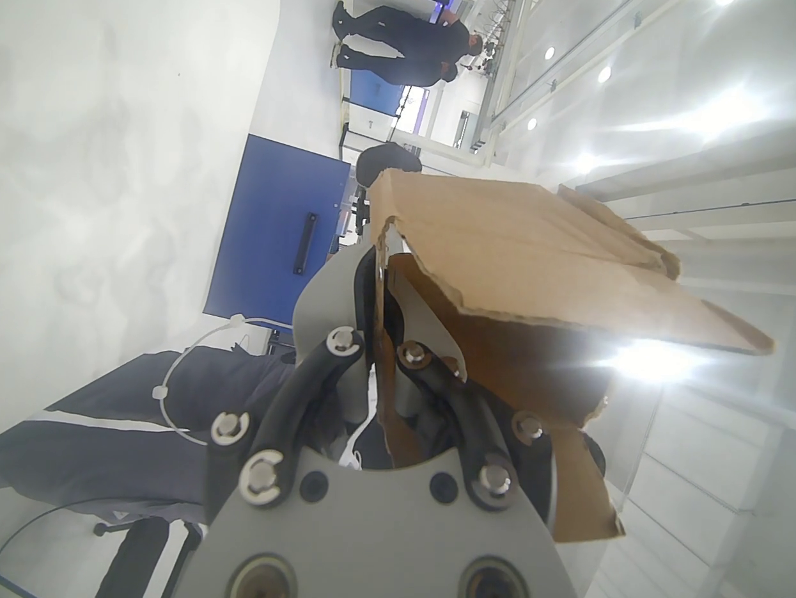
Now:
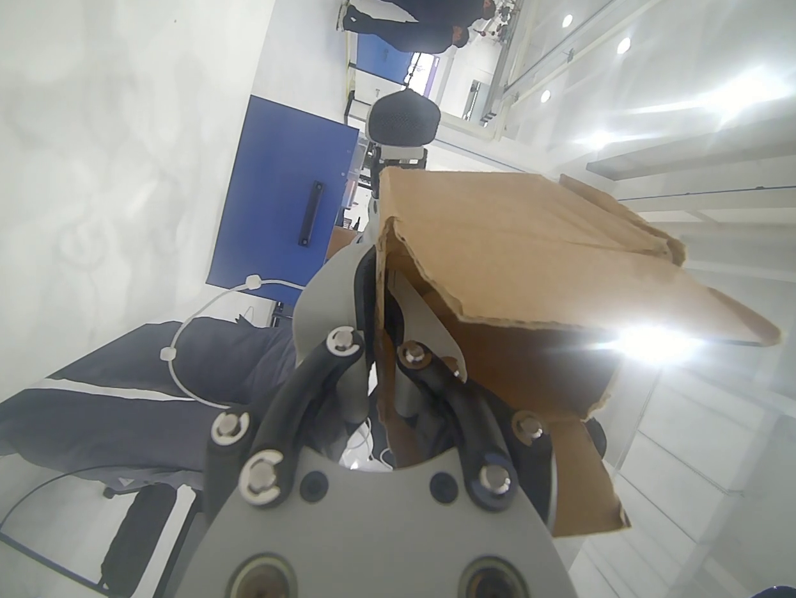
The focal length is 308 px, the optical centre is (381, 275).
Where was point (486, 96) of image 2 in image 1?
[475, 125]
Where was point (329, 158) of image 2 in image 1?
[322, 191]
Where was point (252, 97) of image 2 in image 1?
[249, 136]
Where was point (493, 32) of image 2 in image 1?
[479, 66]
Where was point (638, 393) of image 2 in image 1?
[641, 413]
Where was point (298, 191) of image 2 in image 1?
[292, 223]
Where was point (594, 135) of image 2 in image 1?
[581, 159]
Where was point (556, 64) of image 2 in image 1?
[541, 94]
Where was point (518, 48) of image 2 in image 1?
[503, 80]
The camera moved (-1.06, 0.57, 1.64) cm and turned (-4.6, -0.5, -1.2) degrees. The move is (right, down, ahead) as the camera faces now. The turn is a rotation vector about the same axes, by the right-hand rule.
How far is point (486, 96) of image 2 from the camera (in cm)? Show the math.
Same point in image 1: (475, 125)
Lens distortion: small
Corrected for the turn = (475, 125) rotated by (4.6, 0.5, 1.2) degrees = (486, 95)
Disparity in y = 95 - 96 = -1 px, too small to triangulate
Depth ~ 640.0 cm
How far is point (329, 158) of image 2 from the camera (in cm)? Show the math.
Same point in image 1: (322, 191)
Lens distortion: small
Corrected for the turn = (322, 191) rotated by (4.6, 0.5, 1.2) degrees = (325, 163)
Disparity in y = 163 - 158 = 5 px, too small to triangulate
Depth ~ 64.3 cm
